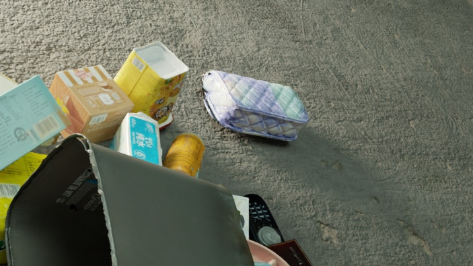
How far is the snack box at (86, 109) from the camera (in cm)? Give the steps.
Edge pixels: (58, 101), (132, 101)
True span ≈ 11.5 cm
Span in the image = 132 - 58 = 74 px
Focal length ≈ 620 px
Depth = focal length · true span / span in the image = 620 · 11.5 / 74 = 96.4 cm
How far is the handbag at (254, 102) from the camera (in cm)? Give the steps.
Edge pixels: (203, 95), (308, 119)
True span ≈ 20.8 cm
Span in the image = √((308 - 203)² + (119 - 95)²) = 108 px
Depth = focal length · true span / span in the image = 620 · 20.8 / 108 = 119.4 cm
